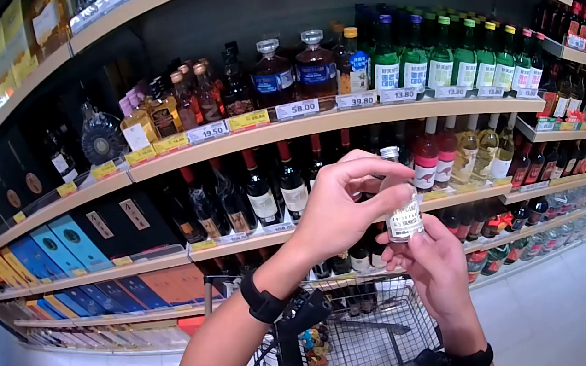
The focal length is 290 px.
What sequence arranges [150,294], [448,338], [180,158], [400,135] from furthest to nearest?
[150,294], [400,135], [180,158], [448,338]

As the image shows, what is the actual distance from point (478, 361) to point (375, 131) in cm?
61.9

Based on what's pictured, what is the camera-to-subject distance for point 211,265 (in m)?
1.05

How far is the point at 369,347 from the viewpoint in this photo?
1029 millimetres

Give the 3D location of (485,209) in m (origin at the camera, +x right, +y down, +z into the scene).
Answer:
(0.818, 0.097, 1.021)

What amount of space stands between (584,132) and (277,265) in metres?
1.17

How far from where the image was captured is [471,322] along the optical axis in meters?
0.25

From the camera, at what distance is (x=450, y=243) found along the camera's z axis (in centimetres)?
28.1

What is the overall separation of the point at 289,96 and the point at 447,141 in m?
0.50

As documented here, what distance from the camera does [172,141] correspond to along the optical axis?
0.65 meters

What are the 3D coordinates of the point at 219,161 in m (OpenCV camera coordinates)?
(-0.207, -0.064, 0.783)

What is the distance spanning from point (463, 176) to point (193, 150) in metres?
0.85

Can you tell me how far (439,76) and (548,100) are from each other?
1.574ft

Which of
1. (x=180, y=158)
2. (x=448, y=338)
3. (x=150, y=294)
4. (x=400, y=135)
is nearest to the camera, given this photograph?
(x=448, y=338)

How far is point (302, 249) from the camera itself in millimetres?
273

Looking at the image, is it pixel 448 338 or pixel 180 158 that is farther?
pixel 180 158

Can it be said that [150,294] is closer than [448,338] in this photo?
No

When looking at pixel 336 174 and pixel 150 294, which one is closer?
pixel 336 174

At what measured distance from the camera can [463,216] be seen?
3.415ft

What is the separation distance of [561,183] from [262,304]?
55.50 inches

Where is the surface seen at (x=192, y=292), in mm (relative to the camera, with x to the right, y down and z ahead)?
(-478, 470, 1175)

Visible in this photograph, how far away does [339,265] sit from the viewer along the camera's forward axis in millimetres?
1147

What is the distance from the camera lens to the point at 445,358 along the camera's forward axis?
10.23 inches
